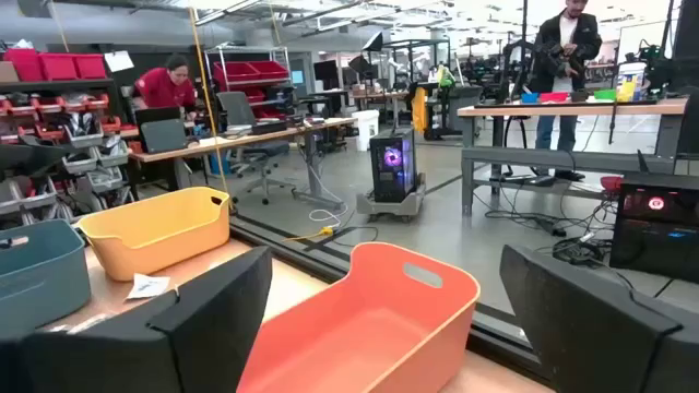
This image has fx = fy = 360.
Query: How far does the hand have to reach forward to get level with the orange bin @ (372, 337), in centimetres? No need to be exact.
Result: 18 cm
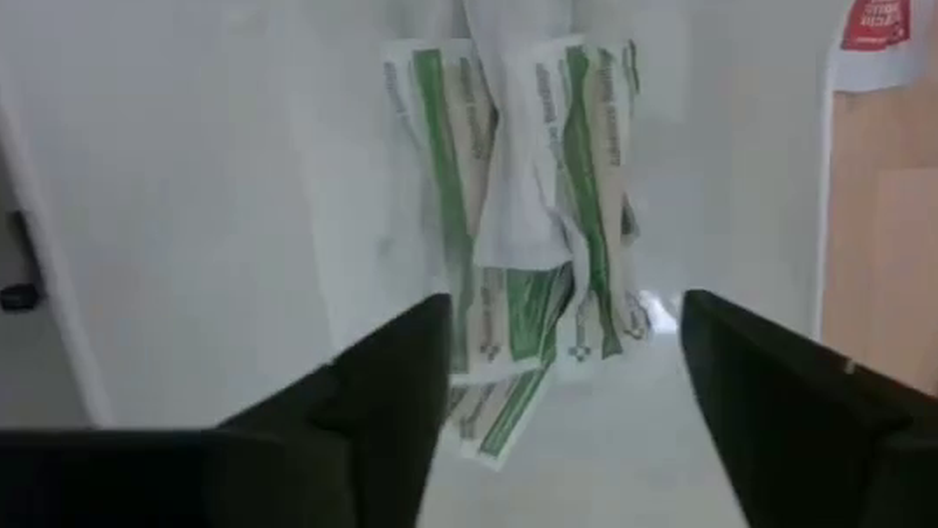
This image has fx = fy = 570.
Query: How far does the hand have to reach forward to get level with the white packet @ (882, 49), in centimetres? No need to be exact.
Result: 5 cm
